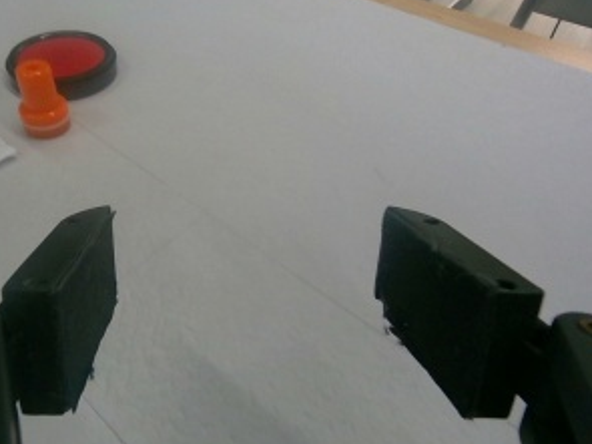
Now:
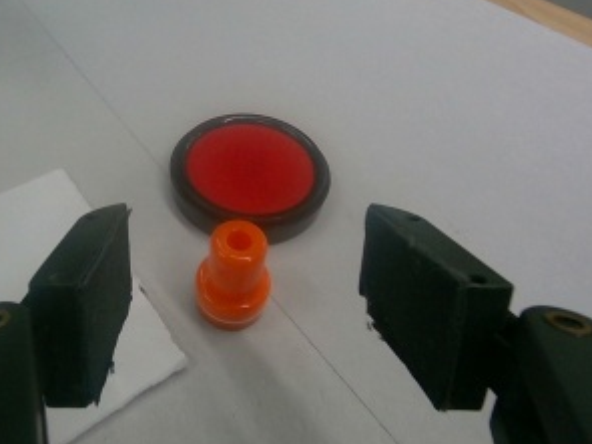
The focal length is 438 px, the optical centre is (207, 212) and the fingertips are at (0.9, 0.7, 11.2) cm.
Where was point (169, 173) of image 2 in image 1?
[6, 69]
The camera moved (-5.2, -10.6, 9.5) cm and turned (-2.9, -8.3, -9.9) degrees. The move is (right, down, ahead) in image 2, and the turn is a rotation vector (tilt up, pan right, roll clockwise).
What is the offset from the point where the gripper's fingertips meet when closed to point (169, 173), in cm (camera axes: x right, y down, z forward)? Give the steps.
Same point in image 1: (6, 69)
Lens distortion: small
Corrected for the turn = (6, 69) rotated by (2.9, 8.3, 9.9) degrees = (103, 26)
Parallax in y = 26 − 173 = -147 px
Pixels from centre = 26 − 212 = -186 px
Depth = (focal length × move down − pixels from centre × move ahead) ÷ parallax = (438 × (-10.6) − (-186) × 9.5) ÷ (-147) = (-4642.8 − (-1767)) ÷ (-147) = -2875.8 ÷ (-147) = 19.6 cm
Right of the camera = (x − centre x) × depth ÷ focal length = (169 − 207) × 19.6 ÷ 438 = -1.7 cm
Down from the camera = (y − centre y) × depth ÷ focal length = (173 − 212) × 19.6 ÷ 438 = -1.7 cm
Offset = (right, down, depth) − fingertips = (-1.7, -1.7, 19.6) − (0.9, 0.7, 11.2) = (-2.6, -2.4, 8.4) cm
Between the fingers? no
